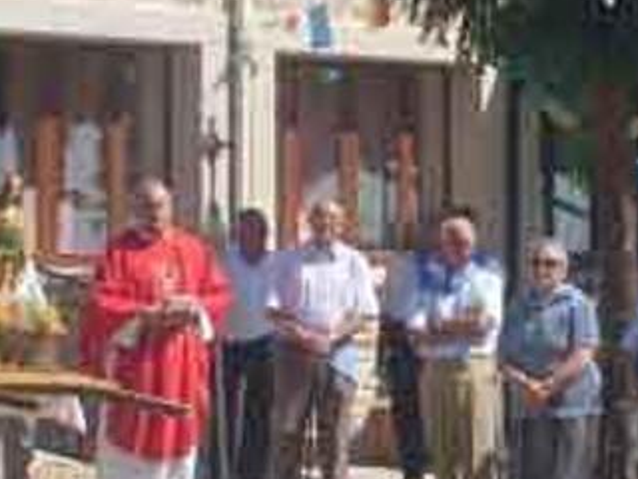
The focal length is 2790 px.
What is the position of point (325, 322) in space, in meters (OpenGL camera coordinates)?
(0.04, -0.44, -14.85)

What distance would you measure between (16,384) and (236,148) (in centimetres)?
535

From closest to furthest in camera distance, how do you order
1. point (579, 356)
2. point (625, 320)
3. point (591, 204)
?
point (579, 356) < point (625, 320) < point (591, 204)

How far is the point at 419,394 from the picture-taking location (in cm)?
1569

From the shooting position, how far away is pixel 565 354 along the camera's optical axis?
1378 centimetres

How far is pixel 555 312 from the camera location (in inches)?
544

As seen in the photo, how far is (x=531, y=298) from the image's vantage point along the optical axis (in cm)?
1388

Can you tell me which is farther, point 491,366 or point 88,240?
point 88,240

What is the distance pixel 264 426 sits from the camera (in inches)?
636

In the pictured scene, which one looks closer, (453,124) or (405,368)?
(405,368)

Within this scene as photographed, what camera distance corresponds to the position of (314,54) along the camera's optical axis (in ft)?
61.9

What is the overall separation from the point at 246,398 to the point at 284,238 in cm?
316

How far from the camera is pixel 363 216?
768 inches

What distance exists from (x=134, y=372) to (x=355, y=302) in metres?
1.40

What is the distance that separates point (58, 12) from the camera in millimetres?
17526

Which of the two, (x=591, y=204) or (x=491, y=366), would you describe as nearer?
(x=491, y=366)

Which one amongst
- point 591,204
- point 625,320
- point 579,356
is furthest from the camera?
point 591,204

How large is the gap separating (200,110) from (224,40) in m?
0.49

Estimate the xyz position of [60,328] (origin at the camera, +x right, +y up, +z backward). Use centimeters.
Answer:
(-131, -45, -1422)

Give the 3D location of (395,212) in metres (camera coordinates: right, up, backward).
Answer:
(0.54, 0.19, -19.68)

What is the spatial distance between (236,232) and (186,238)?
2.05m

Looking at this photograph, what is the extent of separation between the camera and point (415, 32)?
1918 cm

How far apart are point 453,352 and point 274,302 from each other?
55.3 inches
